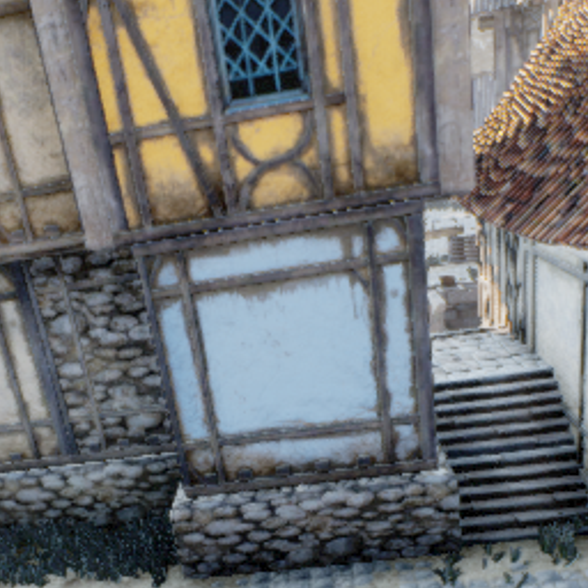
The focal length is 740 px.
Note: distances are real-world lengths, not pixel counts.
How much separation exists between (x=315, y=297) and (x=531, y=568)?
384cm

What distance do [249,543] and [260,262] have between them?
3.26 meters

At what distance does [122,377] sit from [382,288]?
391 cm

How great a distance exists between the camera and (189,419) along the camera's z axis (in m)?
8.37

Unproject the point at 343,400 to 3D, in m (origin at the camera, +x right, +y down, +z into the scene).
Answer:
(0.55, 1.24, 8.32)

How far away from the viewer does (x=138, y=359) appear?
9.85 meters

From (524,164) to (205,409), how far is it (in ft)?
19.0

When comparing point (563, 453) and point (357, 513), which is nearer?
point (357, 513)

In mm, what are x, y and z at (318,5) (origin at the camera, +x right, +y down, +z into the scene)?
(186, -2556, 7695)

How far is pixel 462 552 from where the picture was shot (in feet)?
27.5

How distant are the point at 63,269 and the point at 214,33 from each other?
11.8 feet

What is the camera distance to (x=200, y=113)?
25.8ft

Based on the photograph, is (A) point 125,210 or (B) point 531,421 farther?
(B) point 531,421

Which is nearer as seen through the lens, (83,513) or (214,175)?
(214,175)

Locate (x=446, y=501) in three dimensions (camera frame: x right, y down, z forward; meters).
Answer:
(1.75, 2.40, 8.25)

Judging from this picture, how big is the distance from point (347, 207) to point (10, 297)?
15.3 feet

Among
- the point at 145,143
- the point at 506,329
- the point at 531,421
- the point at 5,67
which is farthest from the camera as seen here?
the point at 506,329

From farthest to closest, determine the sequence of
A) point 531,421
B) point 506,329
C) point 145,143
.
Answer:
point 506,329 > point 531,421 > point 145,143

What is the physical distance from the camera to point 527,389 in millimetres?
9865

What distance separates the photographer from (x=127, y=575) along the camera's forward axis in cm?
871

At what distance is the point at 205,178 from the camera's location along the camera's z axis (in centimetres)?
794

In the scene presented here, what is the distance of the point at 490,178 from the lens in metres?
12.1

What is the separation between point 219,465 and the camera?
27.7 ft
